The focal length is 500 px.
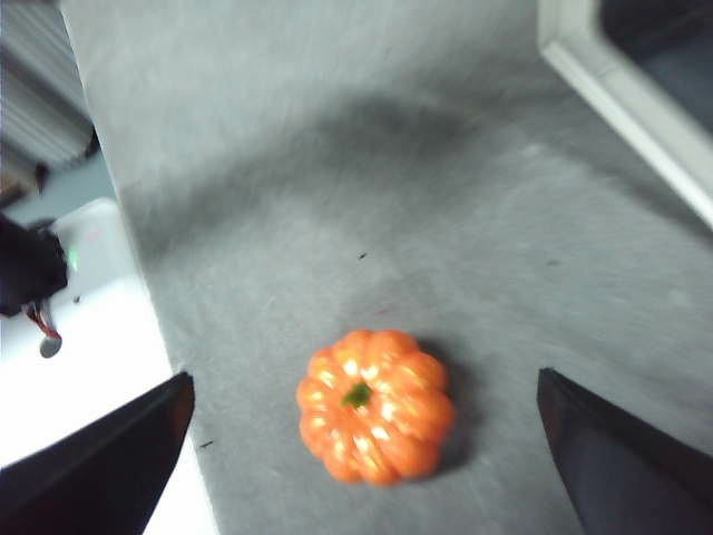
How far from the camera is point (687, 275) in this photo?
290mm

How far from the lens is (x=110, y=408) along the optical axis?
13.87 inches

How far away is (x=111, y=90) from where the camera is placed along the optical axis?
1.582 feet

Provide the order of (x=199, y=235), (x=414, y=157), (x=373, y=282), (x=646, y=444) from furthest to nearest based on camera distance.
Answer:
(x=199, y=235), (x=414, y=157), (x=373, y=282), (x=646, y=444)

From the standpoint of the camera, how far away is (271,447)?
31.5 cm

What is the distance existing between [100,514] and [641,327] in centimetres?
28.4

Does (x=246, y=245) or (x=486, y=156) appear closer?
(x=486, y=156)

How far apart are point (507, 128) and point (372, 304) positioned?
6.21 inches

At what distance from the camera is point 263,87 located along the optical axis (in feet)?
1.42

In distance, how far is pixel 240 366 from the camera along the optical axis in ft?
1.12

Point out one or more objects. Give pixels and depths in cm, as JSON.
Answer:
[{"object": "pumpkin", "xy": [375, 404], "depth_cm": 25.9}]

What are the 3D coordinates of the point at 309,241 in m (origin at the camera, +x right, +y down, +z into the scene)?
(-0.041, -0.018, 0.364)

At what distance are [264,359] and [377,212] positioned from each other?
128mm

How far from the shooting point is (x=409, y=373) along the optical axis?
0.26m

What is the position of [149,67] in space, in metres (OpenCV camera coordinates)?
(-0.205, -0.189, 0.481)

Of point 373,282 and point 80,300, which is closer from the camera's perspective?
point 373,282

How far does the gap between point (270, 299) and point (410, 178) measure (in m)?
0.13

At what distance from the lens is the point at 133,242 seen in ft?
1.33
